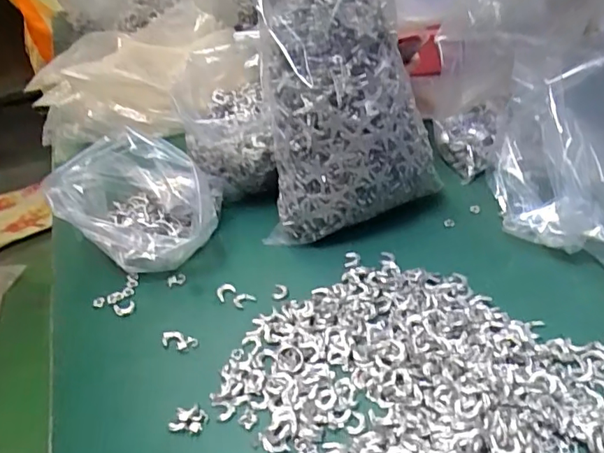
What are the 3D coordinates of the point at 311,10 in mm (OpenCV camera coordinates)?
(8, -182, 459)

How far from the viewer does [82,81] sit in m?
0.774

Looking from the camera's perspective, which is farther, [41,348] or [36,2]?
[41,348]

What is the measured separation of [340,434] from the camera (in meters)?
0.365

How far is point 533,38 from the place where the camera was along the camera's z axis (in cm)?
56.7

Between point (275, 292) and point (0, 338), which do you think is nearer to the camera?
point (275, 292)

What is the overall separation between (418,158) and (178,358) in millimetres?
277

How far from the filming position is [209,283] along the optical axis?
20.29 inches

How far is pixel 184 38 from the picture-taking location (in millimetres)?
915

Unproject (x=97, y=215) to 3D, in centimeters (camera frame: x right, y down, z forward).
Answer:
(-19.5, -1.0, 51.8)

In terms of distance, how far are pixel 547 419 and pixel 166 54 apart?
80.5 centimetres

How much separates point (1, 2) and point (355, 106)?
2526 mm

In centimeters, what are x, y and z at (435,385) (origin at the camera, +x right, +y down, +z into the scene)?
(9.3, 11.1, 38.0)

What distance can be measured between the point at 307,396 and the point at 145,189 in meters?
0.284

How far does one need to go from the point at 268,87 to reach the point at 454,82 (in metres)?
0.275

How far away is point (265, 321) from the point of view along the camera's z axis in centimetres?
45.5

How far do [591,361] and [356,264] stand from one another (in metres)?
0.204

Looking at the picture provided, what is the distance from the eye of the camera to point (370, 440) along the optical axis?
1.166 ft

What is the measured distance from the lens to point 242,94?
0.598m

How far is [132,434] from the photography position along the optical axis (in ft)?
1.266

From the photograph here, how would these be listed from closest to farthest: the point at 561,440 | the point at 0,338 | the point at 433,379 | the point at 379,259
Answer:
the point at 561,440 → the point at 433,379 → the point at 379,259 → the point at 0,338

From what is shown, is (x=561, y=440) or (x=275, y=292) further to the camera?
(x=275, y=292)

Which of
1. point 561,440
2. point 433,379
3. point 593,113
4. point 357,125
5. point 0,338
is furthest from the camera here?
point 0,338
